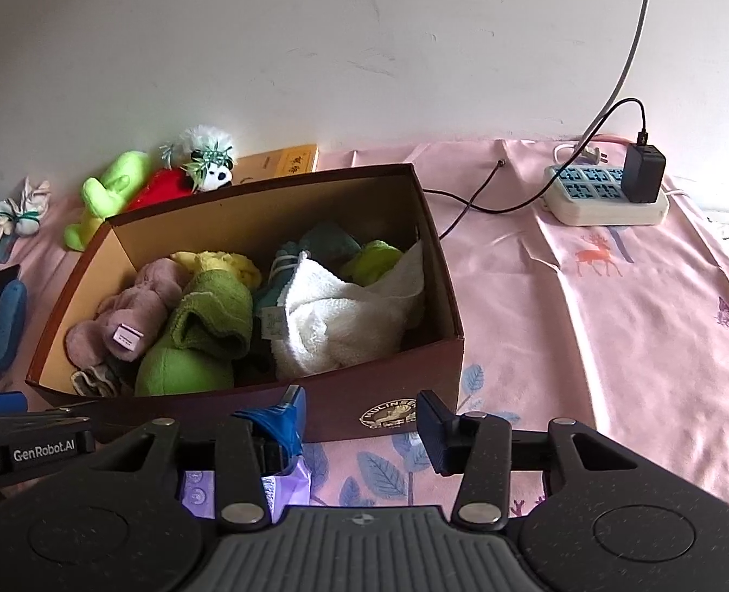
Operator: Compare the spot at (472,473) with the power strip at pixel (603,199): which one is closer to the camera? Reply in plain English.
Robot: The spot at (472,473) is in front.
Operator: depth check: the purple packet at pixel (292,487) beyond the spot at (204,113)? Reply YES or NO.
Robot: NO
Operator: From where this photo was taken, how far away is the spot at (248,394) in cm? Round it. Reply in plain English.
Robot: About 21 centimeters.
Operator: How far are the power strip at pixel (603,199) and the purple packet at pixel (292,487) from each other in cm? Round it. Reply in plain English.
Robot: 44 centimeters
